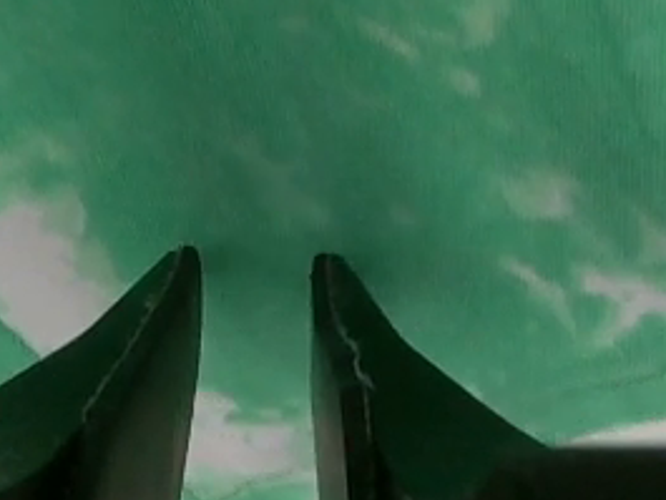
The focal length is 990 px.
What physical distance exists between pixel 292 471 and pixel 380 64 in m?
0.10

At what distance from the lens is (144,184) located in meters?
0.15

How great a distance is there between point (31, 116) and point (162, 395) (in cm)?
4.9

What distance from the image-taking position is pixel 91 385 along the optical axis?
0.09 metres

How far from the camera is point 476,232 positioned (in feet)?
0.49

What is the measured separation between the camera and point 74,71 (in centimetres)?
13.4

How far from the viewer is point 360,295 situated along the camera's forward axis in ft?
0.41

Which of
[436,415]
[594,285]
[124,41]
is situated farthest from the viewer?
[594,285]

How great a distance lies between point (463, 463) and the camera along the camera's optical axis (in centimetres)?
7.6

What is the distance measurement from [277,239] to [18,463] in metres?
0.08

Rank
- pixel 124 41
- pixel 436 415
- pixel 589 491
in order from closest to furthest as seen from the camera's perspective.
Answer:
pixel 589 491 < pixel 436 415 < pixel 124 41

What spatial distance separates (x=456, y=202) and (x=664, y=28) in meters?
0.04

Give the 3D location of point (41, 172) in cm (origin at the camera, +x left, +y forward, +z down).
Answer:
(4.5, 14.8, -1.2)

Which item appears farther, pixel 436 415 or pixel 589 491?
pixel 436 415

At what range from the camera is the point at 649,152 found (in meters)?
0.14

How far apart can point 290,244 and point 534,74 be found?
0.156 feet

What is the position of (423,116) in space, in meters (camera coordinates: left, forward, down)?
(-0.012, 0.134, -0.018)

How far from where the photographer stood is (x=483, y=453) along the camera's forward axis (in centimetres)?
7.9

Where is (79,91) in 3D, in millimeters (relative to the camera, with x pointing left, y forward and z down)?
(36, 136, -22)

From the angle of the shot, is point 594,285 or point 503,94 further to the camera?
point 594,285

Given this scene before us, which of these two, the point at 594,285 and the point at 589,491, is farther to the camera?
the point at 594,285

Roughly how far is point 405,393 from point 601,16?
0.186 feet

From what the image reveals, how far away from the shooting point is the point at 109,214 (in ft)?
0.50
